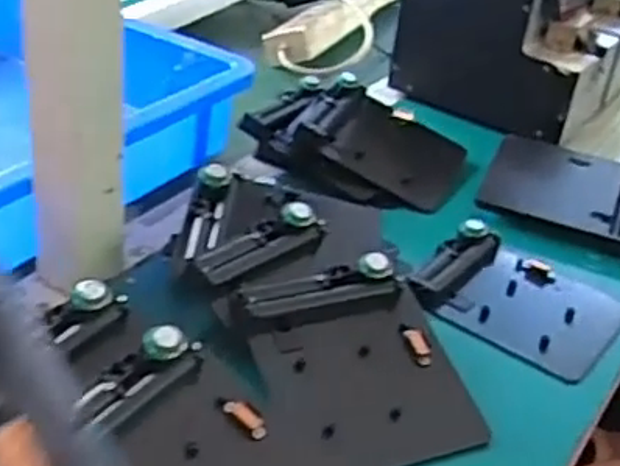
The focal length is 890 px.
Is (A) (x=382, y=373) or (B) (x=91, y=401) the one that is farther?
(A) (x=382, y=373)

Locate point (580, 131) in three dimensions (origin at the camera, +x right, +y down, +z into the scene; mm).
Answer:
(271, -101, 890)

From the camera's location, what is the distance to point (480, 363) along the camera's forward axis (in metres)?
0.554

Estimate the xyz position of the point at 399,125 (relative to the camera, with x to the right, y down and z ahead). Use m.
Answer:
(0.080, -0.096, 0.795)

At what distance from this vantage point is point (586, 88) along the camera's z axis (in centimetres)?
83.5

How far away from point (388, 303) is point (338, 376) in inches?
2.58

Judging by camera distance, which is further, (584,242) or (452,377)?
(584,242)

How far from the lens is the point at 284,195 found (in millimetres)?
627

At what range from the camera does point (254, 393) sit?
18.77 inches

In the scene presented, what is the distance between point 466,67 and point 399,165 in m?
0.150

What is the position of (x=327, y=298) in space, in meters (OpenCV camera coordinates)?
(0.011, 0.039, 0.530)

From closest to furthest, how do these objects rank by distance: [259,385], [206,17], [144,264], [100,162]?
[259,385] < [100,162] < [144,264] < [206,17]

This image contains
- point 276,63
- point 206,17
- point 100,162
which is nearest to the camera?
point 100,162

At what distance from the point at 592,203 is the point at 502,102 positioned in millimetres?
159

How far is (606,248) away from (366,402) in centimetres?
30.7

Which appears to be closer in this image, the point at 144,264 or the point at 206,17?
the point at 144,264

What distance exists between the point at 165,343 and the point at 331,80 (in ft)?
1.314

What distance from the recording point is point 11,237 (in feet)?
1.916

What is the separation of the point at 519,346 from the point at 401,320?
88mm

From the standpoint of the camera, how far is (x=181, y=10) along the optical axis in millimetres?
1042

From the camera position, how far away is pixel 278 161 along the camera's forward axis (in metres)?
0.745

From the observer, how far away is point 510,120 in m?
0.829

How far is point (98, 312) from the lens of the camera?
1.539ft
